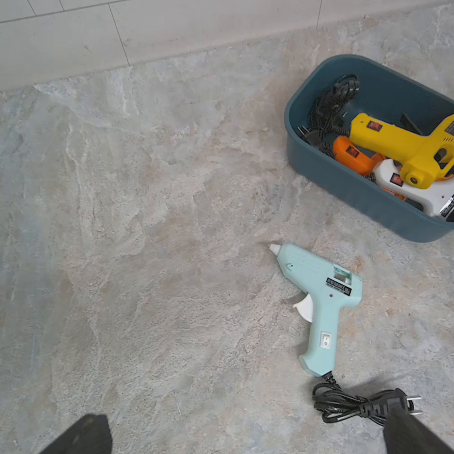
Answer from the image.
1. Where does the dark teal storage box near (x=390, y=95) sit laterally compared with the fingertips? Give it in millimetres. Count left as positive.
-186
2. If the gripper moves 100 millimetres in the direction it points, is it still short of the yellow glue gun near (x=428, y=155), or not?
Yep
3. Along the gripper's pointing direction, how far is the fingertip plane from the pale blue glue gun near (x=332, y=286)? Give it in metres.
0.21
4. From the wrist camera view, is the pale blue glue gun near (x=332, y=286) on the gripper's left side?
Nope
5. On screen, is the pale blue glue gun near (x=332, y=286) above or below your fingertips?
Above
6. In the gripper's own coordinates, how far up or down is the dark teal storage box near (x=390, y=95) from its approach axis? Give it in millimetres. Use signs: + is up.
69
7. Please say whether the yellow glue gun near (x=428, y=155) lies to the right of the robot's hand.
Yep
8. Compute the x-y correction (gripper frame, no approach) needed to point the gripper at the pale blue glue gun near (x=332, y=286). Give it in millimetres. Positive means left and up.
[-87, -97]
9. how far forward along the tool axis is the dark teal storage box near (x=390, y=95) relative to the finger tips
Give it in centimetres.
39
